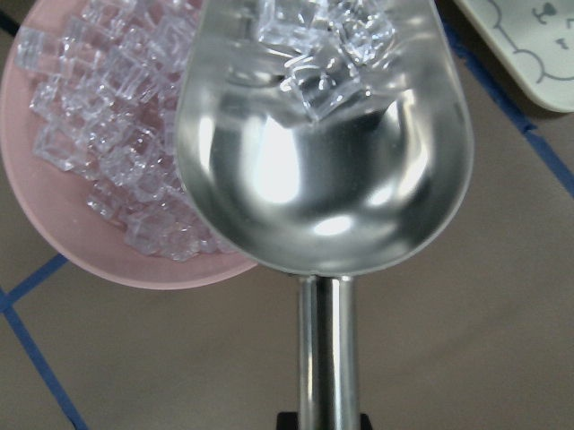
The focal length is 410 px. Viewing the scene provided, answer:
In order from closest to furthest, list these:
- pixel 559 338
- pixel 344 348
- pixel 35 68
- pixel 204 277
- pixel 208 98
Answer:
pixel 344 348, pixel 208 98, pixel 204 277, pixel 35 68, pixel 559 338

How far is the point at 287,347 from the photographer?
0.999 ft

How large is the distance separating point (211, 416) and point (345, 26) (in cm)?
28.0

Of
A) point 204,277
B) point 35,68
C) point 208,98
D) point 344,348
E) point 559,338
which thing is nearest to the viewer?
point 344,348

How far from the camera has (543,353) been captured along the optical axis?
11.27 inches

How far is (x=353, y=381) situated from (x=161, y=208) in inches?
7.15

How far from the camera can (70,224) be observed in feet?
0.837

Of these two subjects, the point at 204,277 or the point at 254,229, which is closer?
the point at 254,229

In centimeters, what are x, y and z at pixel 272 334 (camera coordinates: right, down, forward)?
(-1.2, 9.0, 30.6)

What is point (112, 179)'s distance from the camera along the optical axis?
26.4 cm

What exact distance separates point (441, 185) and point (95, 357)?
0.973 ft

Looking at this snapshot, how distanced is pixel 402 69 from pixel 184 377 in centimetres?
26.6

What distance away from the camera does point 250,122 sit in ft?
0.489

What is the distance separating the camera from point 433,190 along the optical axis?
0.138m

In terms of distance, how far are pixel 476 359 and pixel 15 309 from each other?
35.3 cm

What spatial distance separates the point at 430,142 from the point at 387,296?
17.7 cm

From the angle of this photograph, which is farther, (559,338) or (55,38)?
(559,338)

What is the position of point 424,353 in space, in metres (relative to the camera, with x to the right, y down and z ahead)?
(0.097, 0.099, 0.295)

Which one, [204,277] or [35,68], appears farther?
[35,68]

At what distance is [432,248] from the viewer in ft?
0.974

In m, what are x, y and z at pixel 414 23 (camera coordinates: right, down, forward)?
(0.050, -0.075, 0.163)

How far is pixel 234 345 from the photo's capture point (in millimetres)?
309

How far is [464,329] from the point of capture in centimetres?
29.2
